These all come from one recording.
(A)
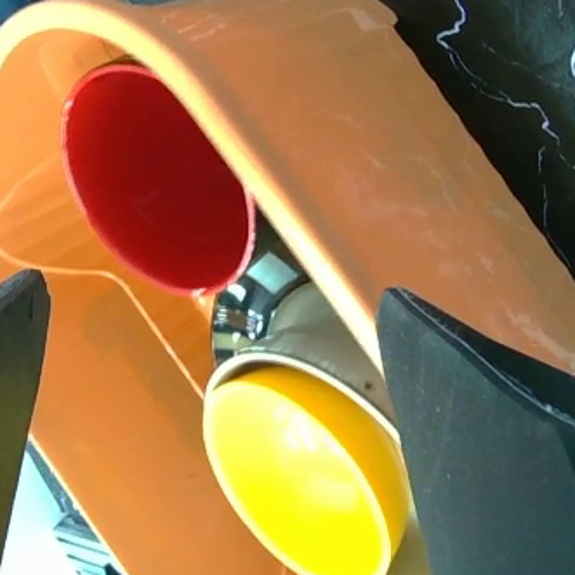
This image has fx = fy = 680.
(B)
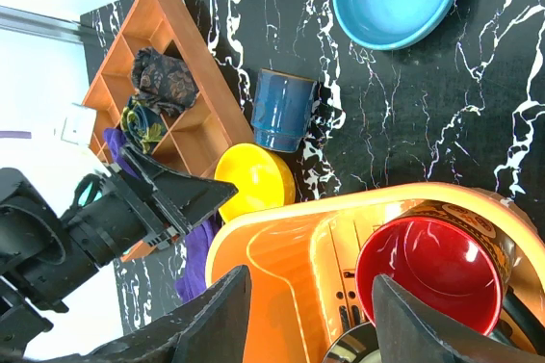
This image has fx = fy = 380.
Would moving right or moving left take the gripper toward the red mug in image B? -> right
